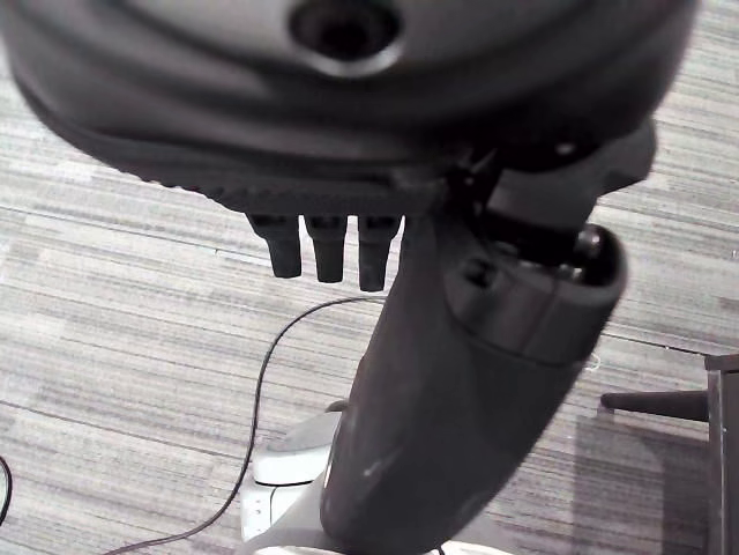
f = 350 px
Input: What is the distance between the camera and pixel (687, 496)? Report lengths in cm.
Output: roughly 54.0 centimetres
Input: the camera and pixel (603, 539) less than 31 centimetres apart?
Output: no
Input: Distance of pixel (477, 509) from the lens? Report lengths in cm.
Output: roughly 8.2 centimetres
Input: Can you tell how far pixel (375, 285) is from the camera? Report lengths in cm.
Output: roughly 15.5 centimetres
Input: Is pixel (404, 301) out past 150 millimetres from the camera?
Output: no
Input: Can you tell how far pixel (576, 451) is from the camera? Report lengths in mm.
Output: roughly 550 millimetres
